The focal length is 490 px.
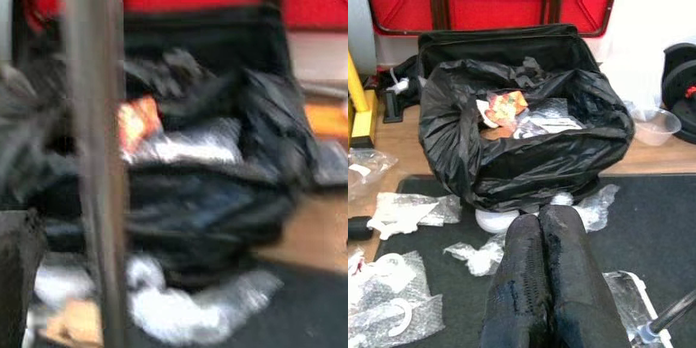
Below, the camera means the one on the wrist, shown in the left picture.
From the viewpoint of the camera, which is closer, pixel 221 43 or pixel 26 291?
pixel 26 291

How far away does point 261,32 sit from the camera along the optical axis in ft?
2.896

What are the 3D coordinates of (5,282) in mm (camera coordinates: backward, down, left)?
(-81, 18, 29)

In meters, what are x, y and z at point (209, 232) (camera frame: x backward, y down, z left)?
(-0.653, 0.078, -0.046)

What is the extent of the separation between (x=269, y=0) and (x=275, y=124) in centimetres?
46.6

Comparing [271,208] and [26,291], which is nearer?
[26,291]

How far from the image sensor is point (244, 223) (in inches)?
25.47

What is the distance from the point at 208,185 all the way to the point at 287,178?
0.103 m

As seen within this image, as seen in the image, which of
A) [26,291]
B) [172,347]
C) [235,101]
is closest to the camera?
[26,291]

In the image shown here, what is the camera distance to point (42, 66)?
2.813 ft

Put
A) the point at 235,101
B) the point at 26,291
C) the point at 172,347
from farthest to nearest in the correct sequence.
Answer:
the point at 235,101
the point at 172,347
the point at 26,291

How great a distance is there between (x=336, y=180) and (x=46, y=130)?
53.8cm

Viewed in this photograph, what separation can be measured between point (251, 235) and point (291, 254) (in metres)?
0.164

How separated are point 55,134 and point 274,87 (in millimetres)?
337

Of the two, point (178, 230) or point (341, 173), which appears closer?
point (178, 230)

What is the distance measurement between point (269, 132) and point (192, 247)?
20.5 centimetres

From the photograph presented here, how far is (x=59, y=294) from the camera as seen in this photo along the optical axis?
683 mm

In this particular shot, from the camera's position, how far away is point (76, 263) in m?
0.679

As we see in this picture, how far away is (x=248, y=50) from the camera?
2.957ft

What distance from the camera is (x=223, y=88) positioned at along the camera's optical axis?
810 millimetres

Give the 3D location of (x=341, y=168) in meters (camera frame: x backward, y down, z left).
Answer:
(-0.947, -0.009, -0.315)

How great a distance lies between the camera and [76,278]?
2.253 feet

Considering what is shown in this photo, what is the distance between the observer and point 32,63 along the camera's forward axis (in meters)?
0.844
